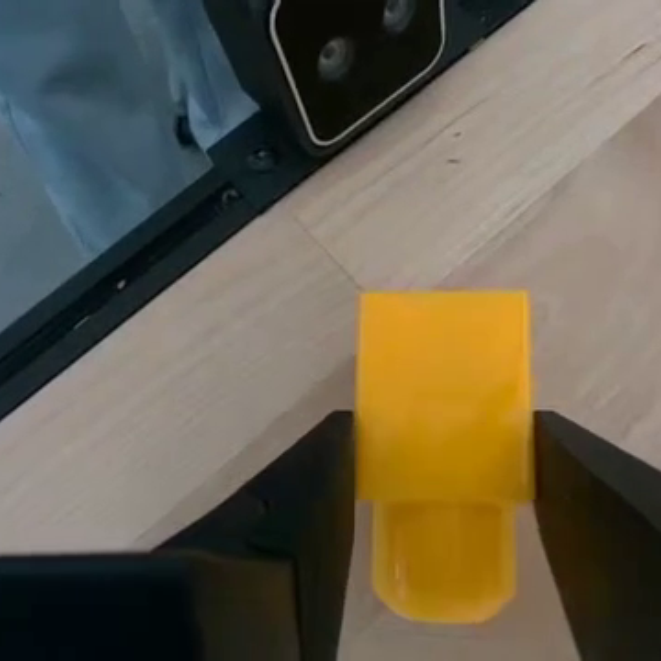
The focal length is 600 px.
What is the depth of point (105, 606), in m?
0.04
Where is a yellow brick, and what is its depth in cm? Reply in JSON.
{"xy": [443, 393], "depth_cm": 10.5}
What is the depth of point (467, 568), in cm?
10.2
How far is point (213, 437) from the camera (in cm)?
13.6
